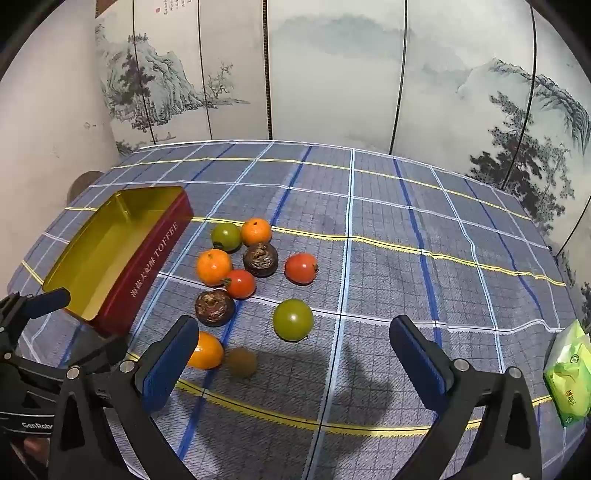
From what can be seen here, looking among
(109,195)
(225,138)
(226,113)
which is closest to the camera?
(109,195)

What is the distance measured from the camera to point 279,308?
0.614ft

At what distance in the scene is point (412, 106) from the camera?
0.602 meters

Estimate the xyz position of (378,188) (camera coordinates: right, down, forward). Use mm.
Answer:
(152, -113, 378)

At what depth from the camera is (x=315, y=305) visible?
0.727 feet

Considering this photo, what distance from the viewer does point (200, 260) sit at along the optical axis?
22.5cm

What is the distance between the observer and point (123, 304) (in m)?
0.186

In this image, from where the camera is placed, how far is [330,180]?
39.3 cm

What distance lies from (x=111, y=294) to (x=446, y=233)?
0.441 metres

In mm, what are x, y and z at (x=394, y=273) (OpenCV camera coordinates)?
(116, 26, 242)

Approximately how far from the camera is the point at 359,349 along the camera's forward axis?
18.7 centimetres

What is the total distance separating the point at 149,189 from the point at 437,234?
458 millimetres

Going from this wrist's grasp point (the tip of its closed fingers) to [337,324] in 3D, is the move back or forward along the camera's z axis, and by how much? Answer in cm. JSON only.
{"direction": "forward", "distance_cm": 7.6}

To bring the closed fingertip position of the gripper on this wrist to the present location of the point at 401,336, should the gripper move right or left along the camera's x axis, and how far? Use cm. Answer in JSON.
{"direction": "right", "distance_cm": 4.7}

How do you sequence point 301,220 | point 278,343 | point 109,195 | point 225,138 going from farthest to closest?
point 225,138
point 109,195
point 301,220
point 278,343

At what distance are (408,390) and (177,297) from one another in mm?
251

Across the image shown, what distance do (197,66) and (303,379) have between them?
1.334 m

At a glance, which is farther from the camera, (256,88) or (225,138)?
(225,138)

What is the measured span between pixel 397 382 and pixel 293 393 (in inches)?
3.59

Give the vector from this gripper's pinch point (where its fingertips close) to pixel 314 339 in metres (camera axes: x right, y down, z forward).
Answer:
(0.018, 0.044, 0.067)

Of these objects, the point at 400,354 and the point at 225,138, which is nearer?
the point at 400,354

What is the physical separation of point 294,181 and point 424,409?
0.381 metres

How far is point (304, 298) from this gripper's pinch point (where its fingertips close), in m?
0.100

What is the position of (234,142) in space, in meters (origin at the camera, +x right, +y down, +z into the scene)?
(-0.161, -0.293, 0.552)

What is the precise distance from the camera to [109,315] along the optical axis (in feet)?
0.537

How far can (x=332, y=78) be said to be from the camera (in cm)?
62.4
